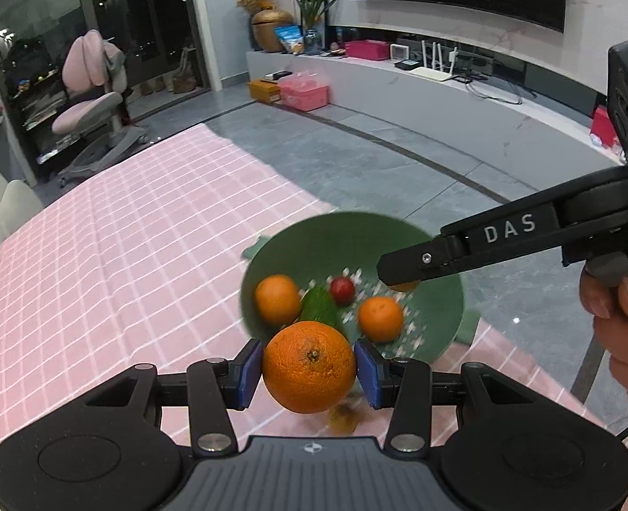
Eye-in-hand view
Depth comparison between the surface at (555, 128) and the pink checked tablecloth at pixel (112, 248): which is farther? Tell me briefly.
I think the surface at (555, 128).
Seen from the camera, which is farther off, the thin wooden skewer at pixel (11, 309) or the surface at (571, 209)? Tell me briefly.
I don't see any thin wooden skewer in this image.
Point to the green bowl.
(355, 234)
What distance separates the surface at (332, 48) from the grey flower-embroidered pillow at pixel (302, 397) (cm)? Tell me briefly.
I don't see any grey flower-embroidered pillow in this image.
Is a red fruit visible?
yes
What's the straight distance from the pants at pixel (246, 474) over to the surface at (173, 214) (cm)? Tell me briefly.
I can't see the pants here.
